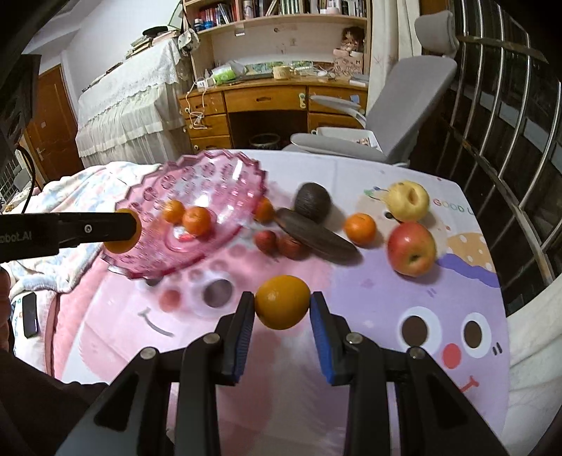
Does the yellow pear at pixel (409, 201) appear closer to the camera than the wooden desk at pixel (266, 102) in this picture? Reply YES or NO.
YES
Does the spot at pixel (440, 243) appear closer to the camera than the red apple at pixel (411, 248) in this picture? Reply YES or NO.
NO
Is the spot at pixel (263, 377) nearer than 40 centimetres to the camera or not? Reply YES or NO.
YES
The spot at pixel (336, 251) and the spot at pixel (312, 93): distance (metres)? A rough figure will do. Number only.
1.03
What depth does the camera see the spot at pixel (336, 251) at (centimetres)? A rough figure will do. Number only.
25
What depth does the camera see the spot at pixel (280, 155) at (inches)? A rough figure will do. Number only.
18
